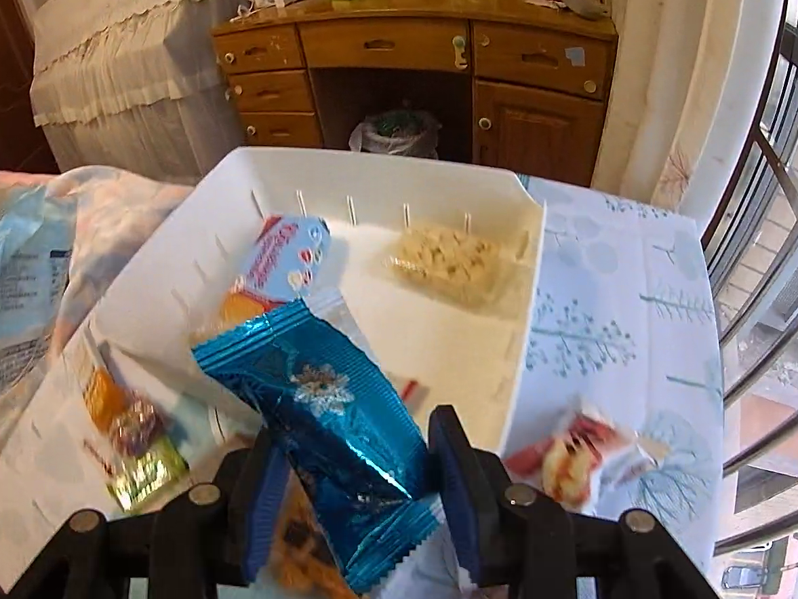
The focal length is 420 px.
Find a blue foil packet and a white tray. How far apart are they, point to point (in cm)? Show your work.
Blue foil packet: pixel (338, 420), depth ≈ 9.3 cm
White tray: pixel (466, 355), depth ≈ 31.8 cm
Difference across the image ≈ 8.9 cm
Depth difference = 31.8 - 9.3 = 22.5 cm
Total distance = sqrt(difference across the image^2 + depth difference^2) = sqrt(8.9^2 + 22.5^2) = 24.2 cm
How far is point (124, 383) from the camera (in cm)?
35.3
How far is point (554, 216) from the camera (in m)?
0.399
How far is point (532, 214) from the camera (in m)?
0.322
